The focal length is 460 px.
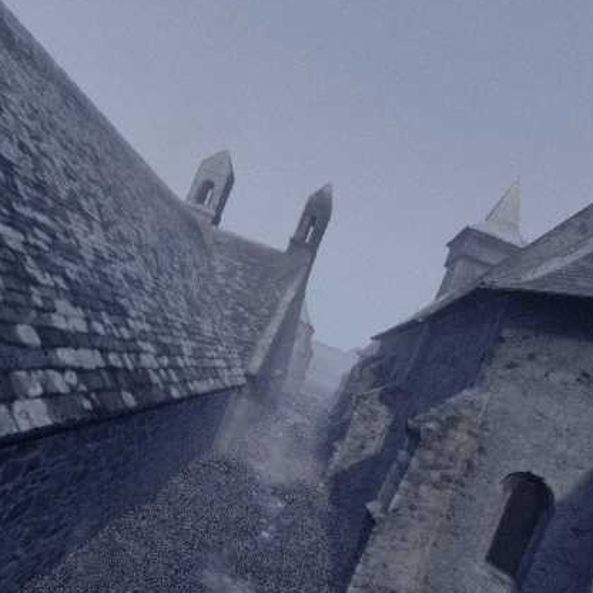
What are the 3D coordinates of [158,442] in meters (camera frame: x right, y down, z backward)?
(-2.86, 3.07, -9.17)

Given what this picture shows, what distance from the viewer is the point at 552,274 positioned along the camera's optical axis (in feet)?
30.4

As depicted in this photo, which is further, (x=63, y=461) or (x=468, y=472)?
(x=468, y=472)

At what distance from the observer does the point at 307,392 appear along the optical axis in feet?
201

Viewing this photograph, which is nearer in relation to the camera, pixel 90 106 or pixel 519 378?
pixel 519 378

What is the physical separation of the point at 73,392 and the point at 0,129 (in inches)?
183

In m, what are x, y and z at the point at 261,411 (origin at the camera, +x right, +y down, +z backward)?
(-1.84, 6.11, -23.33)

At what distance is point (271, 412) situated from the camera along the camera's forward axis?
28697mm

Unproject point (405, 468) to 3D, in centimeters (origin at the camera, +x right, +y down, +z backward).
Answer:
(211, 337, -855)

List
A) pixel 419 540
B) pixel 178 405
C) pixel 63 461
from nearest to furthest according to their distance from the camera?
1. pixel 63 461
2. pixel 419 540
3. pixel 178 405

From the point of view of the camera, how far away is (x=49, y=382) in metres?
5.00

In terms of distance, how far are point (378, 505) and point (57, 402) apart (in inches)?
254

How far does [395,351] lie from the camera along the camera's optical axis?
20.4 meters

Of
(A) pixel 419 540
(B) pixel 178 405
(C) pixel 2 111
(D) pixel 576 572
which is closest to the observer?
(D) pixel 576 572

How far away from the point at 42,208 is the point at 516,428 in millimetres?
8995

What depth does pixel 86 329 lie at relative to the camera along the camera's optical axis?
6483 millimetres

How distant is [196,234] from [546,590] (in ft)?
61.0

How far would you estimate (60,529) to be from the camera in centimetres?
609

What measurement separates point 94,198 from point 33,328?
215 inches

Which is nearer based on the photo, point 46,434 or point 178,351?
point 46,434

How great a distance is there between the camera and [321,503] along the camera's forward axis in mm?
13926

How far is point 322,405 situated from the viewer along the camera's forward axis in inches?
1798

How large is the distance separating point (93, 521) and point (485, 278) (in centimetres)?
1358
